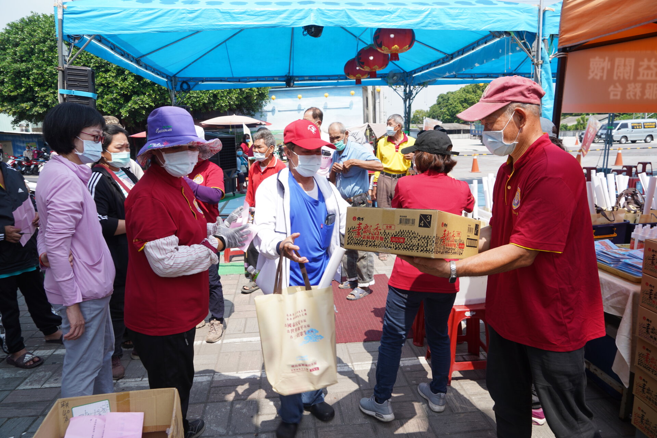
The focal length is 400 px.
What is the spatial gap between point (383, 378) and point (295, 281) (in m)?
0.95

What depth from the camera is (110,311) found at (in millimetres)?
3535

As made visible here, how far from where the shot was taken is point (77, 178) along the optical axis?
235 centimetres

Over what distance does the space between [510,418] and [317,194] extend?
164cm

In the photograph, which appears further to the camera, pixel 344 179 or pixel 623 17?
pixel 344 179

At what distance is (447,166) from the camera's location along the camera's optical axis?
2.73m

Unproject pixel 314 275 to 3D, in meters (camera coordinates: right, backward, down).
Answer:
(-0.09, -2.57, 0.36)

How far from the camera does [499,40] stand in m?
7.44

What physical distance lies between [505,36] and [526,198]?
5.04m

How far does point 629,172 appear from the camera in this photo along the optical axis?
8.81 metres

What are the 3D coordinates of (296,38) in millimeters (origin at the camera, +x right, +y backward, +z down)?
(-673, -8602, -3830)

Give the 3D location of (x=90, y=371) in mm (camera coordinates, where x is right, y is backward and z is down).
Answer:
(-1419, -2408, 905)

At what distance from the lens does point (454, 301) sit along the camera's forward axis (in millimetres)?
3191

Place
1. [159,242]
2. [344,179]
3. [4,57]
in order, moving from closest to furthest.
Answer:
[159,242]
[344,179]
[4,57]

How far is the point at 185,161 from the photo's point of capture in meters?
2.20

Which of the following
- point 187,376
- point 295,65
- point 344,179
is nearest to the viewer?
point 187,376

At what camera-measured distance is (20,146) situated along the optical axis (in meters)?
35.3

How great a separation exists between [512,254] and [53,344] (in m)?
4.42

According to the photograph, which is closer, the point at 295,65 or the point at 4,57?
the point at 295,65

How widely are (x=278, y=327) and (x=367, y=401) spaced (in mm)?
1266

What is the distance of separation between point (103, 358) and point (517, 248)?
8.22ft

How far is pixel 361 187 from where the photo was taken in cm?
521

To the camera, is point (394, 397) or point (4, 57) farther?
point (4, 57)
